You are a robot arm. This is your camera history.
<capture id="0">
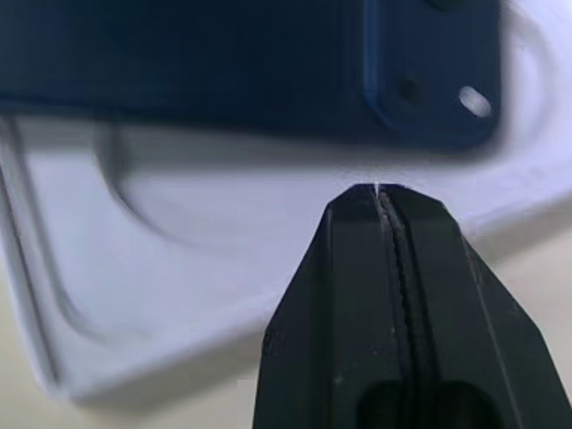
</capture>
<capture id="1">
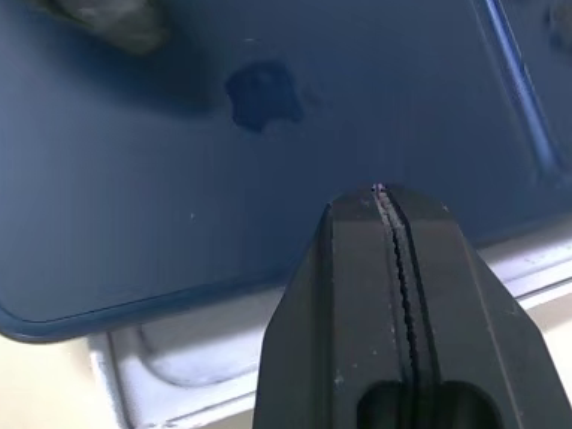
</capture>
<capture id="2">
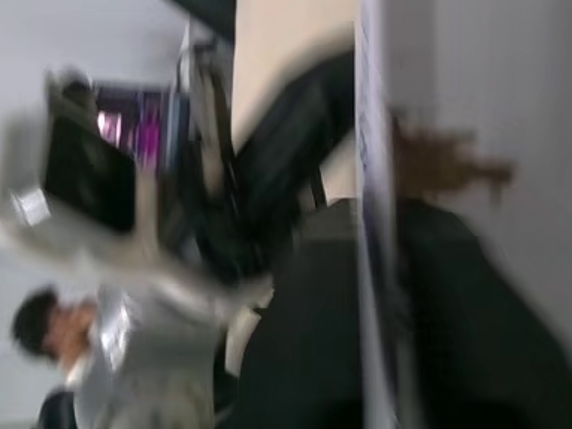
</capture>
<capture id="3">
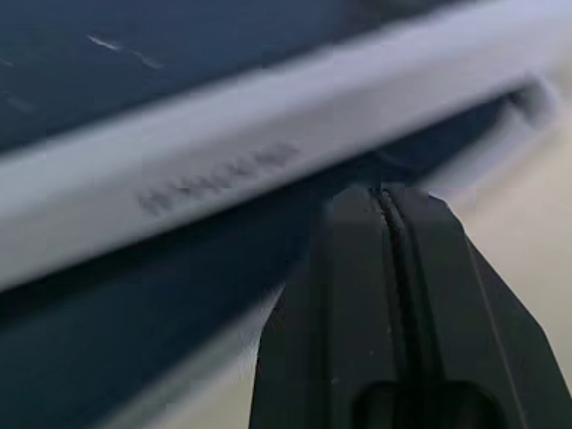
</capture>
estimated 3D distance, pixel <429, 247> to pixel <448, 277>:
5 mm
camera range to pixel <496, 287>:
70 mm
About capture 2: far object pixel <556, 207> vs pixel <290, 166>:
pixel <290, 166>
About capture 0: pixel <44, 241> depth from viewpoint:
125 mm
